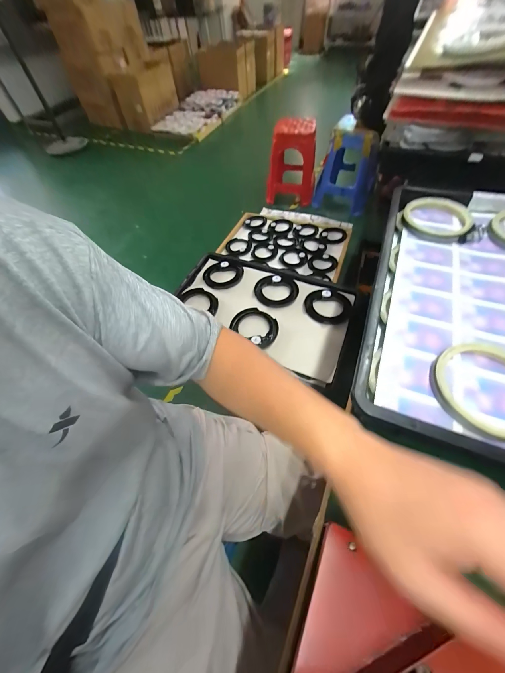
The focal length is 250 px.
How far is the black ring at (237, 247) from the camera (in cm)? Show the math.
Edges: (225, 247), (252, 247)
Actual size ~ 14.2 cm
Size in pixels = 252 - 225 = 27 px
Distance from the camera = focal length * actual size / size in pixels = 250 * 14.2 / 27 = 131.5 cm
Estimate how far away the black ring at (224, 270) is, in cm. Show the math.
Edges: (202, 274), (243, 274)
Actual size ~ 13.4 cm
Size in pixels = 243 - 202 = 41 px
Distance from the camera = focal length * actual size / size in pixels = 250 * 13.4 / 41 = 81.7 cm
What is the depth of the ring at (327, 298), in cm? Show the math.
Edges: (303, 307), (352, 307)
Actual size ~ 14.4 cm
Size in pixels = 352 - 303 = 49 px
Distance from the camera = focal length * actual size / size in pixels = 250 * 14.4 / 49 = 73.5 cm
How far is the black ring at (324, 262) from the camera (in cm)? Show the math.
Edges: (307, 264), (338, 264)
Actual size ~ 14.5 cm
Size in pixels = 338 - 307 = 31 px
Distance from the camera = focal length * actual size / size in pixels = 250 * 14.5 / 31 = 116.9 cm
